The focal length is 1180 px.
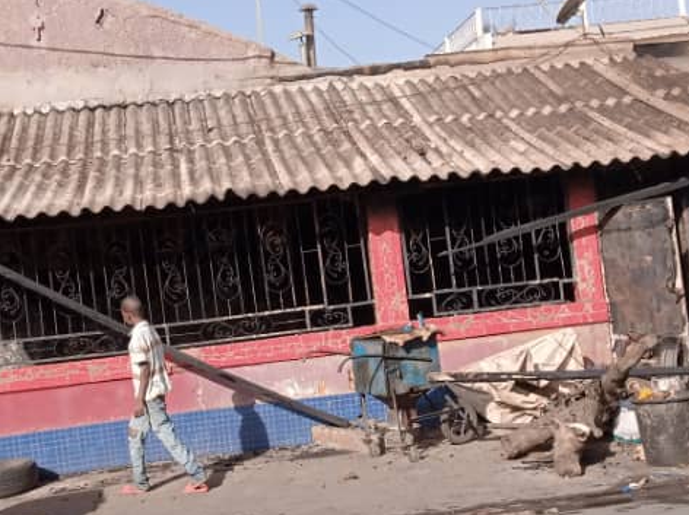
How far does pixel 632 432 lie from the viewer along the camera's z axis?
1017cm

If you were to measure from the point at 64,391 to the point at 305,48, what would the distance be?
35.8ft

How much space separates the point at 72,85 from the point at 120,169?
141 inches

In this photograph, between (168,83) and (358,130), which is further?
(168,83)

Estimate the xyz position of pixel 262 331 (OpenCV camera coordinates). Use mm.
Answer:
(-896, 808, 12735)

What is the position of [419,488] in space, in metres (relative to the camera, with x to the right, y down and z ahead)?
(0.61, 1.89, 9.63)

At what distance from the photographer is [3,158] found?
13.2 meters

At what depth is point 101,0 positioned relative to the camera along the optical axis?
52.6 ft

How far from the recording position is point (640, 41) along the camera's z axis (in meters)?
17.4

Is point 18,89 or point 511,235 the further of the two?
point 18,89

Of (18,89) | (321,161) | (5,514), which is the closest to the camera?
(5,514)

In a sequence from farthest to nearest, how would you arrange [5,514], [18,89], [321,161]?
[18,89]
[321,161]
[5,514]

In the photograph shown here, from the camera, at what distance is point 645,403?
9.44 meters

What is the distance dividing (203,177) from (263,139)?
142cm

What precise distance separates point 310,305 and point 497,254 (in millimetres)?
2123

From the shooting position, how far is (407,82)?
15.1 meters

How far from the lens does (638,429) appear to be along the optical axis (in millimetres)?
9854

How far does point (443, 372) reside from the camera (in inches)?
470

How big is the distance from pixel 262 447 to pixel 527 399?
2804mm

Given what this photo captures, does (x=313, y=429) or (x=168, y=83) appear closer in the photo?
(x=313, y=429)

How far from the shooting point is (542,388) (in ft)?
37.8

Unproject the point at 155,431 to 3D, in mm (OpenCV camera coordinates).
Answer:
(-1666, 1531, 10312)

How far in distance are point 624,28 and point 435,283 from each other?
16697 mm
